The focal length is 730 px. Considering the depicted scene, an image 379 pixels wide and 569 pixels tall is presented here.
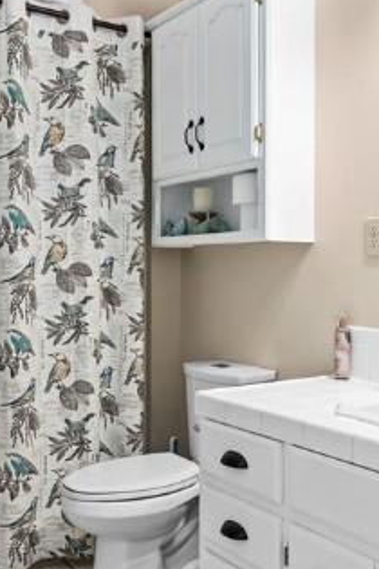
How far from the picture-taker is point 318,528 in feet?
5.00

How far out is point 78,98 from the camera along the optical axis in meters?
2.75

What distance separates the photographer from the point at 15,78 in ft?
8.52

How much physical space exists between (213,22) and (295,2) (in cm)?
31

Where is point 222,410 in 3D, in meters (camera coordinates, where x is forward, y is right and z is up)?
(1.82, 0.09, -0.31)

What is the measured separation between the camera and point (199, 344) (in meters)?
3.03

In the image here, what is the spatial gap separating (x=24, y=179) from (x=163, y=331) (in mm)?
907

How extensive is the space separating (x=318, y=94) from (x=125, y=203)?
3.00 feet

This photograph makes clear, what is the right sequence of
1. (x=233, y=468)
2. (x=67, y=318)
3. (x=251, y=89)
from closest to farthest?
(x=233, y=468)
(x=251, y=89)
(x=67, y=318)

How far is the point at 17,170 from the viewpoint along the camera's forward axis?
2.61 meters

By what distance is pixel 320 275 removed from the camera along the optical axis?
7.70ft

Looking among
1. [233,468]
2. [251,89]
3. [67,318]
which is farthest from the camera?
[67,318]

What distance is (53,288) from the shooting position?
2.72 metres

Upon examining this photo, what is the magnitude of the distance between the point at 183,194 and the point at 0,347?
36.2 inches

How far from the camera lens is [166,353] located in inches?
124

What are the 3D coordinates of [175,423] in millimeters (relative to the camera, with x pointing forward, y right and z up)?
(3129, -52, -590)

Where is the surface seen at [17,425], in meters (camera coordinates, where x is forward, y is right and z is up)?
(2.65, -0.61, -0.50)

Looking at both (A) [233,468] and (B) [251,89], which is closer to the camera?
(A) [233,468]

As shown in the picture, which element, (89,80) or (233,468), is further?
(89,80)

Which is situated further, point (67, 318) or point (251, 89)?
point (67, 318)

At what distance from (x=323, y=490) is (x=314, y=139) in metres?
1.24

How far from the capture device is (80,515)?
7.42ft

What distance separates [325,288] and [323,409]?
705 mm
